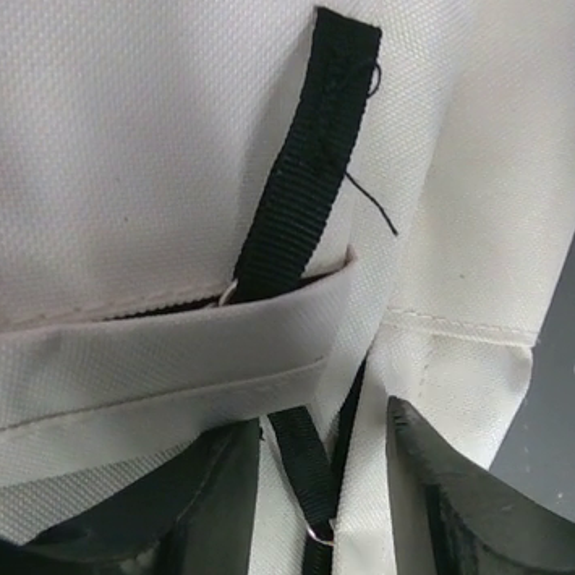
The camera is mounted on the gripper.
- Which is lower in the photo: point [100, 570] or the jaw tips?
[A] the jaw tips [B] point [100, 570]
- [B] point [100, 570]
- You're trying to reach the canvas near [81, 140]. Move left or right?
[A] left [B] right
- [A] left
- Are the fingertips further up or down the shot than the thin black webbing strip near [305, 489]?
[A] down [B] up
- [B] up
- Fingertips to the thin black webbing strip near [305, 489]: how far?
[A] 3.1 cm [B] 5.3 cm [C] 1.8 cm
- [C] 1.8 cm
